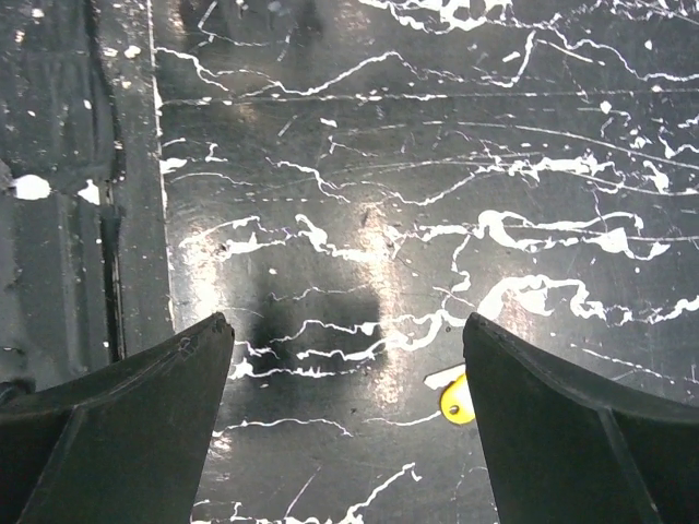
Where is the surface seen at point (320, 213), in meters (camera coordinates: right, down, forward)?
(-0.016, -0.029, 0.233)

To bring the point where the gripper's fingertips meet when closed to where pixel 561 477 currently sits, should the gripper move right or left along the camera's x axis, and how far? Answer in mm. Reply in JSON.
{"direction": "right", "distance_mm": 41}

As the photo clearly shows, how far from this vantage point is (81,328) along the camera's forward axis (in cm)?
22.1

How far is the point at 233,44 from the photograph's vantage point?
0.751ft

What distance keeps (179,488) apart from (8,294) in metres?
0.178

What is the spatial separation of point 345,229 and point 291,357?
7.5cm

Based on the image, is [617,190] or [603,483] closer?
[603,483]

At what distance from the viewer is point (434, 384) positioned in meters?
0.238

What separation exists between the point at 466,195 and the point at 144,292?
0.183 metres

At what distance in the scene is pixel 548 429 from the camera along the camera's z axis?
3.34 inches

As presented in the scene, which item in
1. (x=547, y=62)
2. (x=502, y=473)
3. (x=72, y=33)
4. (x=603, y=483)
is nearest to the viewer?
(x=603, y=483)

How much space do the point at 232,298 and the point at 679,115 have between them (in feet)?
0.945

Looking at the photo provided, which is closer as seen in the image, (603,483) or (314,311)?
(603,483)

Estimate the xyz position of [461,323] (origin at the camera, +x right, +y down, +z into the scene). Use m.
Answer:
(0.063, 0.032, 0.241)

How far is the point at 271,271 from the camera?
229mm

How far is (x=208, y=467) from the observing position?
0.223 metres

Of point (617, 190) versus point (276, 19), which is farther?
point (617, 190)

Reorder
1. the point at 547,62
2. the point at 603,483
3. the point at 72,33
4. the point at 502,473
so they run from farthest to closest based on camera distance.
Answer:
the point at 547,62 → the point at 72,33 → the point at 502,473 → the point at 603,483

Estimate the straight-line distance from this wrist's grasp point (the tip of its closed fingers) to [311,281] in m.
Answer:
0.085

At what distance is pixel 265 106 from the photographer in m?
0.230

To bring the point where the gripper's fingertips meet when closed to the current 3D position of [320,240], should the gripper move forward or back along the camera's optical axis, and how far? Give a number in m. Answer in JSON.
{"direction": "forward", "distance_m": 0.083}

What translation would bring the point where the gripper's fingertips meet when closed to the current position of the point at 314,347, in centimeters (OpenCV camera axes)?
(-1.8, 2.4, 8.2)

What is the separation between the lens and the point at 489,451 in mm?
119

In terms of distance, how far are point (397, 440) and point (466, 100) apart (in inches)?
7.67

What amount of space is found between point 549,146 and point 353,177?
0.118 metres

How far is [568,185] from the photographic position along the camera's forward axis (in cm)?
25.0

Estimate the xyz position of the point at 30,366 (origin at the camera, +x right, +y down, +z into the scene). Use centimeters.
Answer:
(-16.4, 5.1, 21.7)
